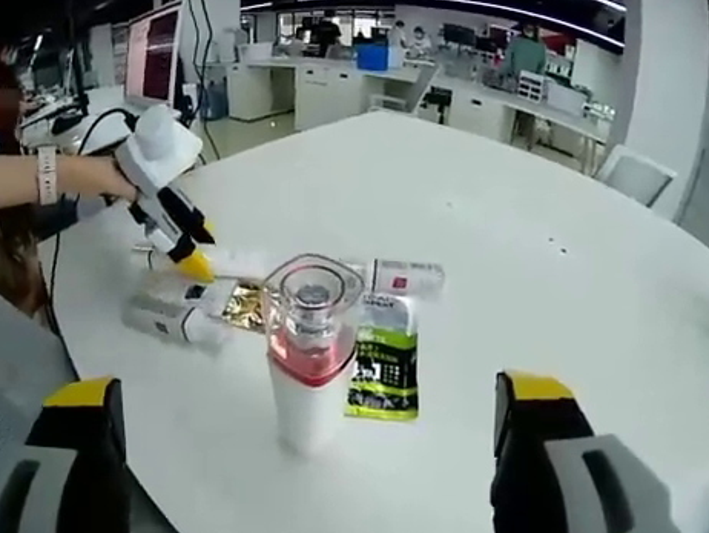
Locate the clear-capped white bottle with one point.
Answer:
[309, 357]

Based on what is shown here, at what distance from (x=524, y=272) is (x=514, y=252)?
4.7cm

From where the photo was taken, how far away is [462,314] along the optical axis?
35.3 cm

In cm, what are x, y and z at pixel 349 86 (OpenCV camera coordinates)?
(-0.8, -149.3, 241.5)

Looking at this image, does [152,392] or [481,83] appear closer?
[152,392]

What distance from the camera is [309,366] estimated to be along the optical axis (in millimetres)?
145

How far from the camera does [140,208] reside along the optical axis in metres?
0.270

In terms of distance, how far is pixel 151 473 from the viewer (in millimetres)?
179

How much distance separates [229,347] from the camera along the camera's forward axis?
29.1 centimetres

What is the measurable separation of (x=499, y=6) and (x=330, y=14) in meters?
2.885

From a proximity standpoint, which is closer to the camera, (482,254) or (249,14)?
(482,254)

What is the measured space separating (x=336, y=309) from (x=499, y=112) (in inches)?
90.11

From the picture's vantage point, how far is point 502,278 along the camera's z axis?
1.330ft

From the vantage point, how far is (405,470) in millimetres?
216

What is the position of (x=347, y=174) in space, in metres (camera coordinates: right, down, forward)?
(-0.012, -0.180, 0.618)

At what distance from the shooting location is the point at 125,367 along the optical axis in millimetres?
248

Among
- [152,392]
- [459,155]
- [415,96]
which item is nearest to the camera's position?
[152,392]

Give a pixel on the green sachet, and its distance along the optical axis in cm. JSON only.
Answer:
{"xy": [381, 369], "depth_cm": 28.6}

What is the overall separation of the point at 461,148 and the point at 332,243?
0.588 metres
